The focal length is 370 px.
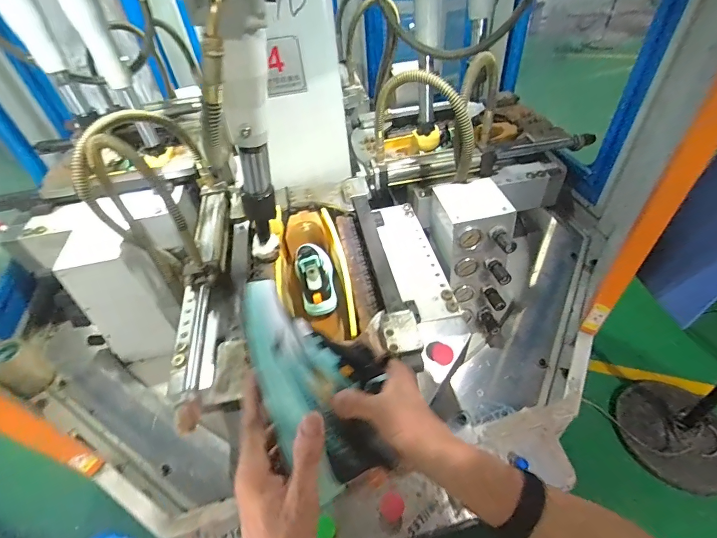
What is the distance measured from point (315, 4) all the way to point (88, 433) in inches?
42.64

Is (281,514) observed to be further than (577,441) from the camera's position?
No

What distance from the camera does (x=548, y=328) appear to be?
3.883 feet

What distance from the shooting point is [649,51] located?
3.443 feet

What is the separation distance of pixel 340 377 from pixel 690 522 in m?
1.740

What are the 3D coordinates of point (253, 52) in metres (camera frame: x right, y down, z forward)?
(-0.131, -0.272, 0.469)

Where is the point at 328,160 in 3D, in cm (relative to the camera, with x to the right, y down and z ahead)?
(-8.3, -30.3, 104.6)

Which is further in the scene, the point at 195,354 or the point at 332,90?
the point at 332,90

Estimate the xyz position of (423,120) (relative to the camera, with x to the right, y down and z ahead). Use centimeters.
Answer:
(18.9, -43.0, 108.4)

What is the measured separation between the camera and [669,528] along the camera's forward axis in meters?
1.388

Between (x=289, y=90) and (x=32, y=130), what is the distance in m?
1.045

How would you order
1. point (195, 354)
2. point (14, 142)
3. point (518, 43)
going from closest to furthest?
point (195, 354) < point (14, 142) < point (518, 43)

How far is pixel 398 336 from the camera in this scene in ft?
2.085

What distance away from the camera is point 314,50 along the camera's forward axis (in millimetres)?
862

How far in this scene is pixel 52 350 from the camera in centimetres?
102.7

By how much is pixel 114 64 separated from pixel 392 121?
839mm

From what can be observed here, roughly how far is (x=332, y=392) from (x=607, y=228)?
118.9 centimetres

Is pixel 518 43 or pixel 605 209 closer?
pixel 605 209

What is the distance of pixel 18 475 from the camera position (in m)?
1.324

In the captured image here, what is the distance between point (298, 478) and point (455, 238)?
612 mm

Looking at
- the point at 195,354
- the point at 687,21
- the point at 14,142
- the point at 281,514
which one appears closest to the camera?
the point at 281,514

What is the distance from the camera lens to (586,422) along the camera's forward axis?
151.0cm

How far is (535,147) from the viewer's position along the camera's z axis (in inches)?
44.00
